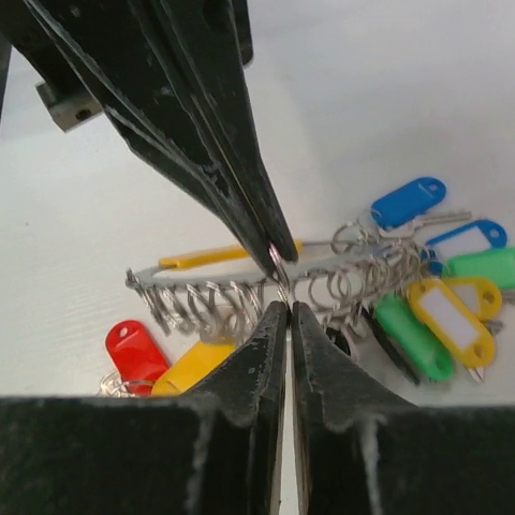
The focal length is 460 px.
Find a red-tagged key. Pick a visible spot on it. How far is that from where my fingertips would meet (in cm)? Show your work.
Where the fingertips would meet: at (288, 311), depth ≈ 14.9 cm
Red-tagged key: at (140, 362), depth ≈ 23.7 cm
Forward = object depth - fingertip depth = 23.7 - 14.9 = 8.8 cm
Right of the fingertips ≈ -7.7 cm
Down from the fingertips ≈ 3.6 cm
Distance = √(forward² + right² + down²) = √(8.8² + (-7.7)² + 3.6²) = 12.2 cm
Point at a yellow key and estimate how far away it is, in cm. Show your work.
Location: (455, 326)
Edges: (414, 282), (488, 362)
Apparent span = √((488 - 414)² + (362 - 282)²) = 109 px
Actual span ≈ 4.9 cm
Depth = focal length × actual span / apparent span = 460 × 4.9 / 109 = 20.7 cm
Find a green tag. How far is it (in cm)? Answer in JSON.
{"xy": [509, 265], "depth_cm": 23.7}
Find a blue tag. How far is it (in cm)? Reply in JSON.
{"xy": [417, 195], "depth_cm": 26.6}
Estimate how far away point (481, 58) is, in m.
0.337
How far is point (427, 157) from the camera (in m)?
0.293
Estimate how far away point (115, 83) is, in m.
0.119
